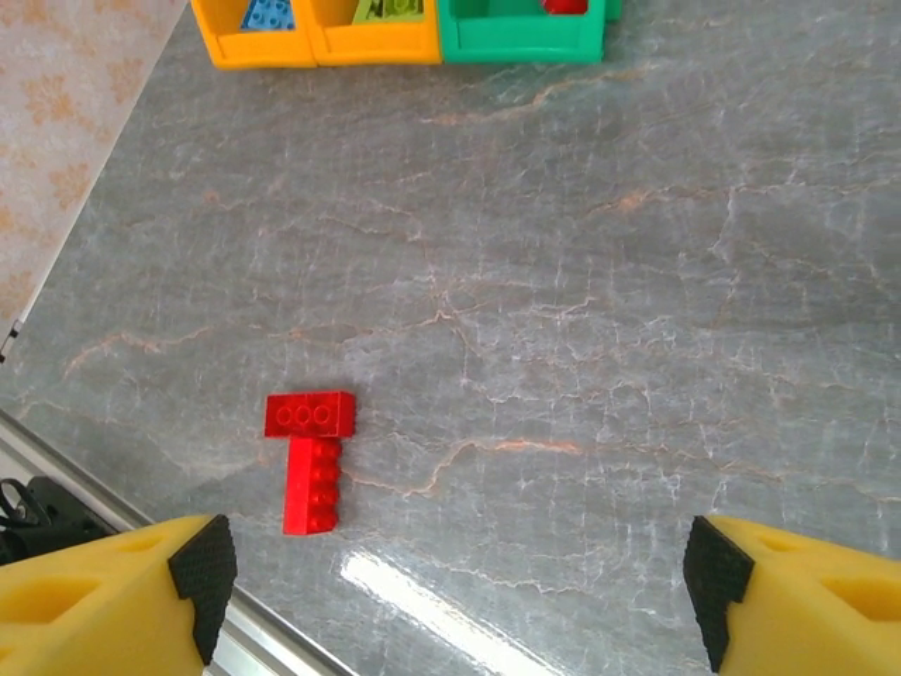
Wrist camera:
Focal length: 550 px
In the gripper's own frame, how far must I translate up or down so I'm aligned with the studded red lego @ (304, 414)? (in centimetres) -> 15.3cm down
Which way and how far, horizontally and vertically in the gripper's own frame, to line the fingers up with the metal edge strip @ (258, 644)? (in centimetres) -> 14.1cm left, 29.6cm down
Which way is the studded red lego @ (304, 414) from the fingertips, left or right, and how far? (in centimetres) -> 10.9cm left
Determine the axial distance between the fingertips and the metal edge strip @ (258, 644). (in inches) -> approximately 7.2in
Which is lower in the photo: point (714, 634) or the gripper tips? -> point (714, 634)
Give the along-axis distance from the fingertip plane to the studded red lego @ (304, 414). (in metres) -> approximately 0.261m
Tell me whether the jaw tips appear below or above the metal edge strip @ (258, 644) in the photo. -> above
